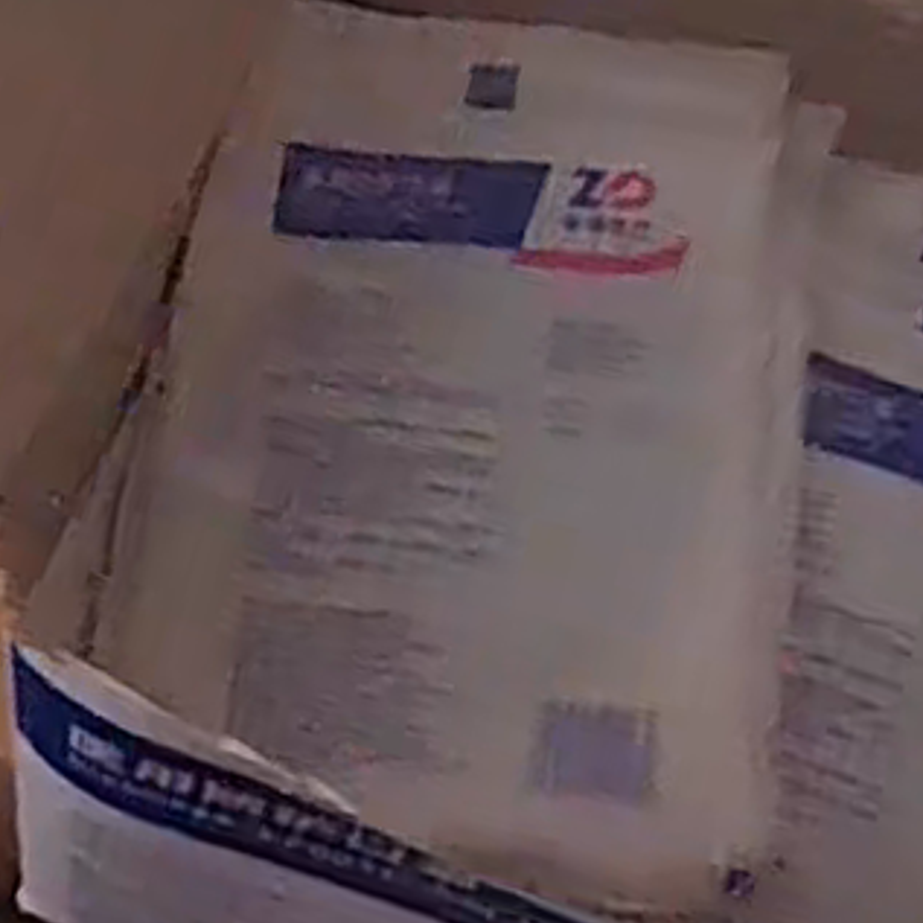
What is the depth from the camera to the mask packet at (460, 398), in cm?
37.5
